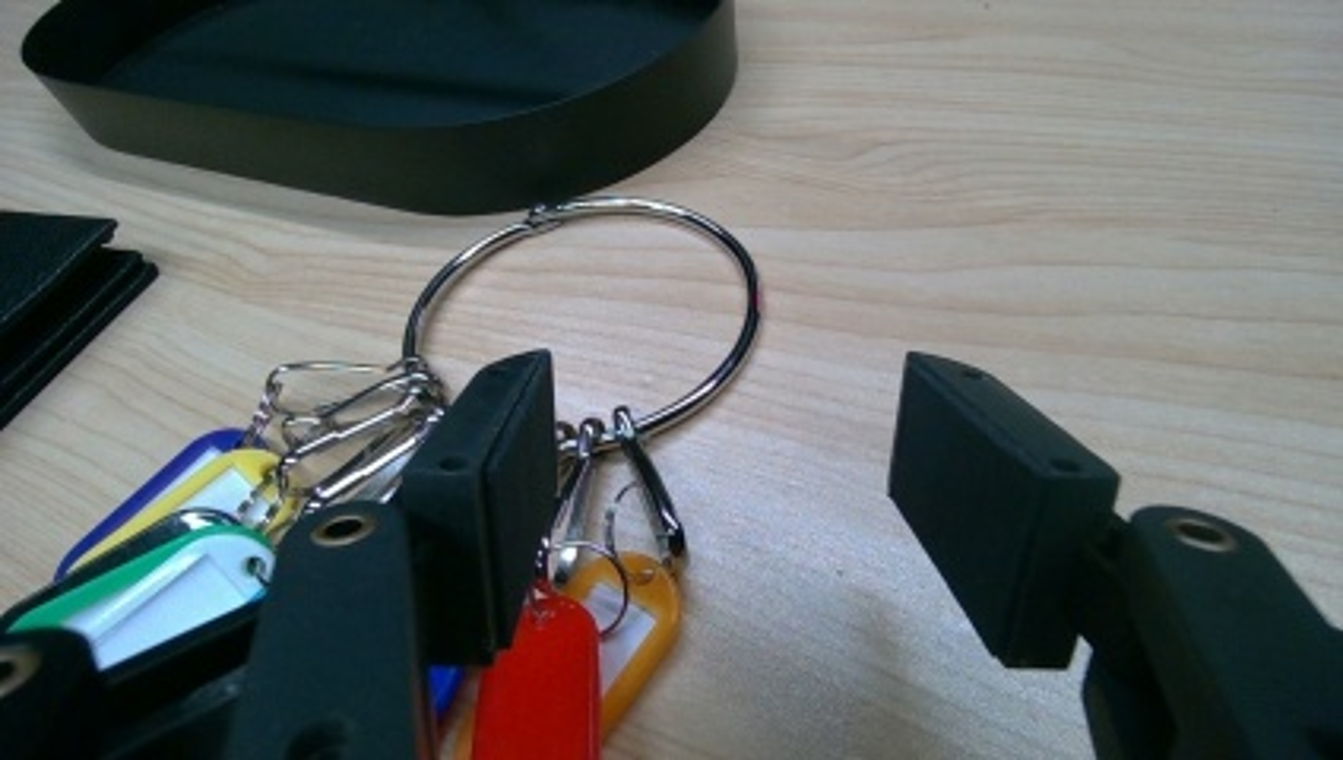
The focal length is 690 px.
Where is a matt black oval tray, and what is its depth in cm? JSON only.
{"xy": [435, 106], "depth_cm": 25.1}
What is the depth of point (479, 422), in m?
0.078
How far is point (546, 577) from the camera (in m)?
0.122
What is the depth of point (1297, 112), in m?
0.190
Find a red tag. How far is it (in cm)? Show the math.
Pixel: (540, 704)
Edges: (483, 677), (597, 677)
Apparent size = 597 - 483 = 114 px
Real size ≈ 1.8 cm
Distance = focal length · real size / apparent size = 690 · 1.8 / 114 = 10.9 cm
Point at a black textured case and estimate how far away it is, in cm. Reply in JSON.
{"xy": [71, 280], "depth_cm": 20.0}
